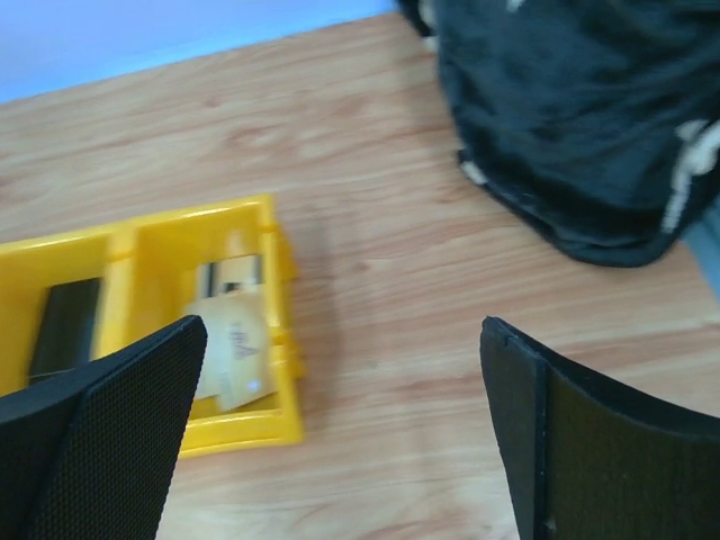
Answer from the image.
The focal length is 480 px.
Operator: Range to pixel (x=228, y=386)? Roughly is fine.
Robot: 37cm.
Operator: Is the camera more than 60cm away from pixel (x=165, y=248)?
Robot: No.
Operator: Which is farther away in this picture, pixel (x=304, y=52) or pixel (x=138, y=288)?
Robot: Pixel (x=304, y=52).
